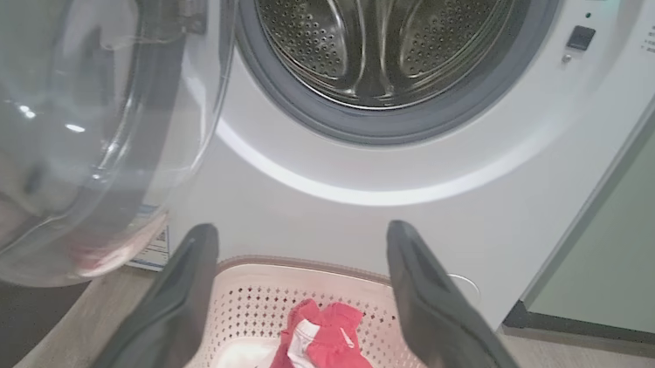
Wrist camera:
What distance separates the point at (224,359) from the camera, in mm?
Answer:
586 mm.
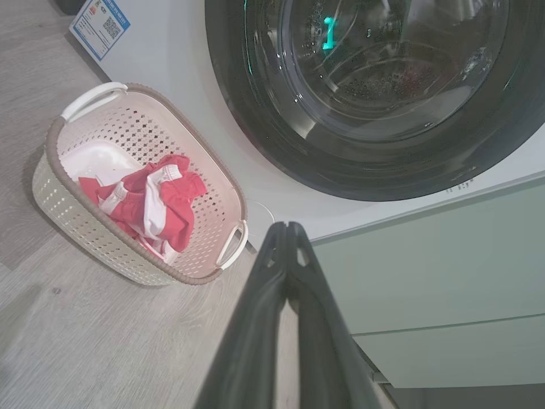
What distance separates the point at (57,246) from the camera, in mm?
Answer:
434 mm.
